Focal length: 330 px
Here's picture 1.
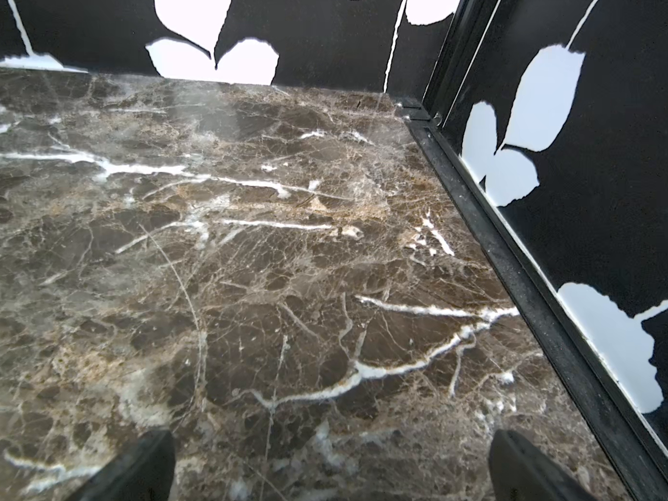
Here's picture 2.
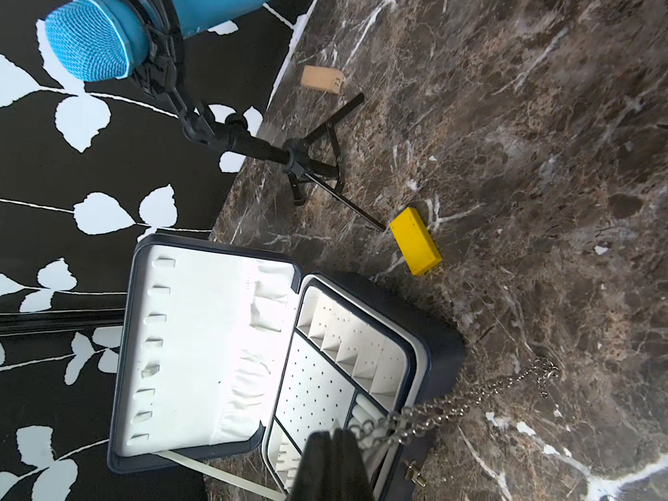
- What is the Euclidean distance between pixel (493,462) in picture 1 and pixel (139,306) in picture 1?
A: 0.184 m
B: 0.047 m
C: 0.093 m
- A
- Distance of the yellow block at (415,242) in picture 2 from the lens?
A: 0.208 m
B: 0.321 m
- B
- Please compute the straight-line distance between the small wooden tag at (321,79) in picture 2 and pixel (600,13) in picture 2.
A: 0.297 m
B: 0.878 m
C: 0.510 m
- A
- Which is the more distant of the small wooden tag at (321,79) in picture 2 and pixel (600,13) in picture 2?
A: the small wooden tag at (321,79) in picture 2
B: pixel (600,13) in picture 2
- A
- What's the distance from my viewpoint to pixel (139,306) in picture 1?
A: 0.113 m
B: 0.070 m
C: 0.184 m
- C
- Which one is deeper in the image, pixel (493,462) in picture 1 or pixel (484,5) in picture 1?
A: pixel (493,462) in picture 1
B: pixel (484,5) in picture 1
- B
